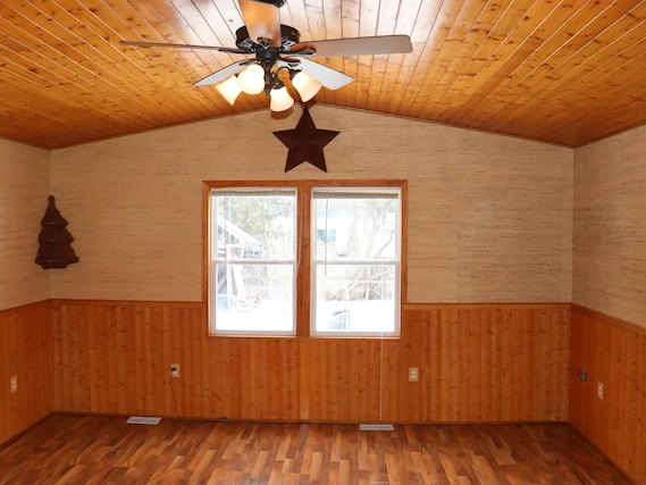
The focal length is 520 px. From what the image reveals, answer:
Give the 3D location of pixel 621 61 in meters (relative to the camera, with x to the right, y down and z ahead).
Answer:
(1.50, -0.91, 2.60)

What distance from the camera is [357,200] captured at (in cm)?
488

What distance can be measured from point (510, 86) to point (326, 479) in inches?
118

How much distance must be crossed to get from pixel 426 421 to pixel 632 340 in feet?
6.31

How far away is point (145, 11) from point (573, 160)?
3.95 meters

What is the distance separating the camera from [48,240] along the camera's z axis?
15.4ft

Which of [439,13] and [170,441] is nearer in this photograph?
[439,13]

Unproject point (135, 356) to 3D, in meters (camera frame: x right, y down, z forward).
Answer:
(-1.79, 1.09, 4.92)

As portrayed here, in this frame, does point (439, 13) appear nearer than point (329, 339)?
Yes

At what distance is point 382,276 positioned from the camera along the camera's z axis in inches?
193

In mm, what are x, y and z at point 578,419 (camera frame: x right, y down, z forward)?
(2272, 1576, 4609)

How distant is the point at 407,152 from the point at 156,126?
92.4 inches

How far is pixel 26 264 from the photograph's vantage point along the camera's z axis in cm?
466

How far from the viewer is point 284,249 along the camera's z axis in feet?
16.1

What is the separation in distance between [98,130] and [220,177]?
3.72 feet

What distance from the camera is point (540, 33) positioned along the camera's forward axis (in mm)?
2426

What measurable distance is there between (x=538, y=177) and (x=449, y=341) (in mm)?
1723

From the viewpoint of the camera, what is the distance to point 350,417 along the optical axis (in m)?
4.83

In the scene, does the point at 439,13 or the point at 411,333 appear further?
the point at 411,333

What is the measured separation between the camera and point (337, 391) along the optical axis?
4830 millimetres

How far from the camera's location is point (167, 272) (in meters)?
4.90
